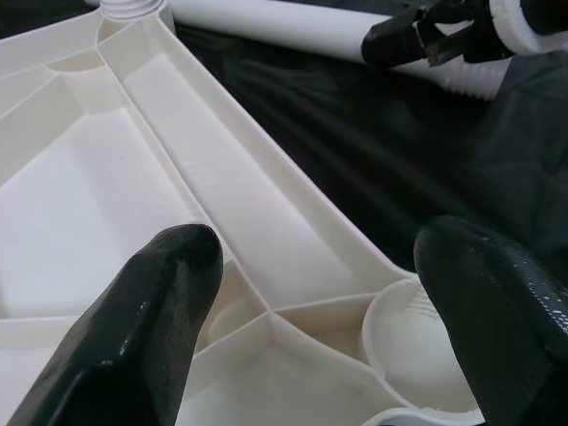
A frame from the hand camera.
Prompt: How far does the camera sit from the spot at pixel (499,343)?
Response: 6.8 cm

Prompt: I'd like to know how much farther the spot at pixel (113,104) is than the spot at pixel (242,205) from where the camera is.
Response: 5.5 cm

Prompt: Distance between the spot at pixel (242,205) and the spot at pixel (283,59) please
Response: 15.6 cm

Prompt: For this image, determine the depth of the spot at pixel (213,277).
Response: 9.7 cm

